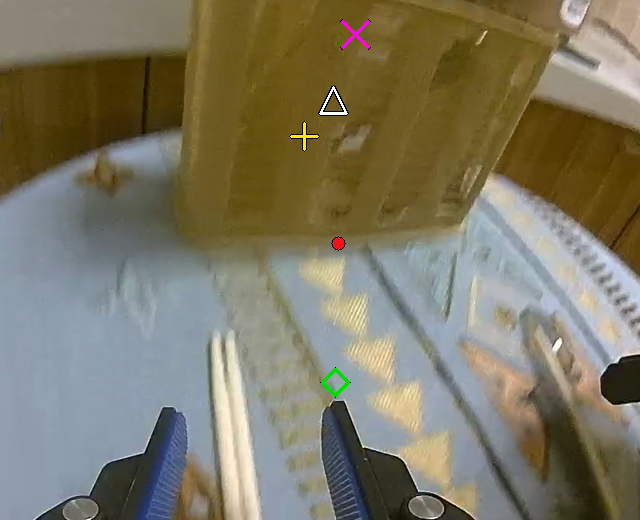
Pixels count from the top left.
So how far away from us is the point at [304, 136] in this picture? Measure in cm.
20.9

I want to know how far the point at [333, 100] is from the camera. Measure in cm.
19.9

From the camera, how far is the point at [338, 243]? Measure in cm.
26.6

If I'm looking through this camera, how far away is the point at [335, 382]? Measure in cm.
20.2

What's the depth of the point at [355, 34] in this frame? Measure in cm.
17.8

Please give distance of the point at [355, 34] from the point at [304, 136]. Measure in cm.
5.3

